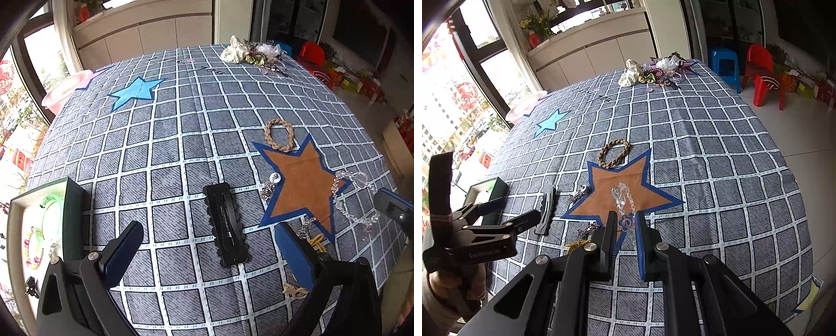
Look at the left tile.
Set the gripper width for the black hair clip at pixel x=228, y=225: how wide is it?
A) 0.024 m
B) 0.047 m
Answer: A
